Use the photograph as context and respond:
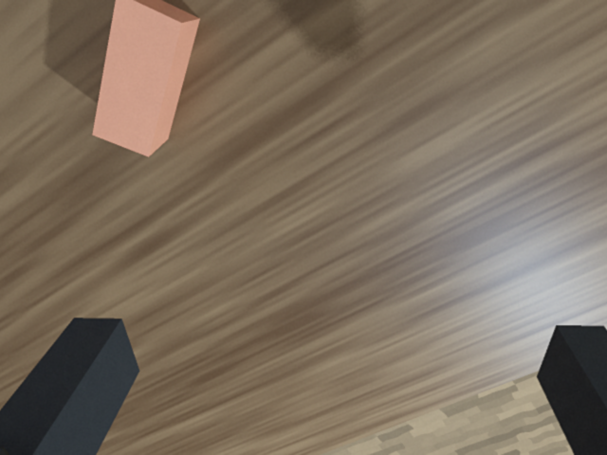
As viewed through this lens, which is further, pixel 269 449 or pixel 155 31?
pixel 269 449

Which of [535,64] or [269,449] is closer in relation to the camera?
[535,64]

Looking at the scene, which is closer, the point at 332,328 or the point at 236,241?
the point at 236,241

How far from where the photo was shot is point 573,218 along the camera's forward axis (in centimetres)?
15.3

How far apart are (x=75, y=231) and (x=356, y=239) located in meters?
0.109

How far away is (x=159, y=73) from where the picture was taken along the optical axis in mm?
120

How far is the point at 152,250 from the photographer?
172mm

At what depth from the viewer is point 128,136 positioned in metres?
0.130

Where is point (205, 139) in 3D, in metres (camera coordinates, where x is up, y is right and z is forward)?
(0.030, -0.033, 0.147)

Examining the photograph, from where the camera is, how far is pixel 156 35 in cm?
11.5

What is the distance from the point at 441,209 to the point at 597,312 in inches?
3.65

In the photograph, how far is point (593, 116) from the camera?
0.133m

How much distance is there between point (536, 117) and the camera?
0.135 metres

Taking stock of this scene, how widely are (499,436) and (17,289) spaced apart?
1357 millimetres

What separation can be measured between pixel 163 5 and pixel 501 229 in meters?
0.138

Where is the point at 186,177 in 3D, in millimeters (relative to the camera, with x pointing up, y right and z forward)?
(18, -42, 155)

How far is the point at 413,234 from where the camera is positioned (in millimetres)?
161
